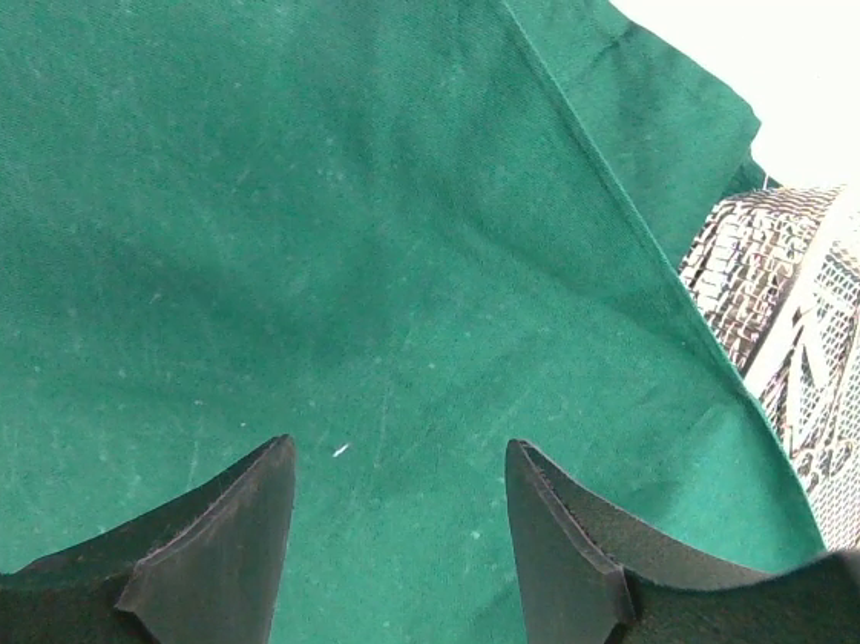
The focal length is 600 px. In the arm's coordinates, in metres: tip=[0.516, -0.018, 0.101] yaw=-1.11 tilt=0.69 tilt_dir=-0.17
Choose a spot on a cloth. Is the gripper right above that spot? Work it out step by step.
Cloth: at (385, 233)
Spot straight below the gripper: (316, 366)
Error right in the picture ≈ 0.026 m
Error up in the picture ≈ 0.045 m
Picture right, in the arm's axes = (cos(yaw), sin(yaw)) = (cos(-1.11), sin(-1.11)) = (0.445, -0.896)
Picture up, in the arm's axes = (-sin(yaw), cos(yaw)) = (0.896, 0.445)
Move = error right × picture right + error up × picture up = 0.026 × (0.445, -0.896) + 0.045 × (0.896, 0.445) = (0.052, -0.003) m
New position = tip + move = (0.516, -0.018) + (0.052, -0.003) = (0.568, -0.021) m
Distance to move = √(0.052² + (-0.003)²) = 0.052 m
Lined up (within 0.02 m)? 0.052 ≥ 0.02, so no
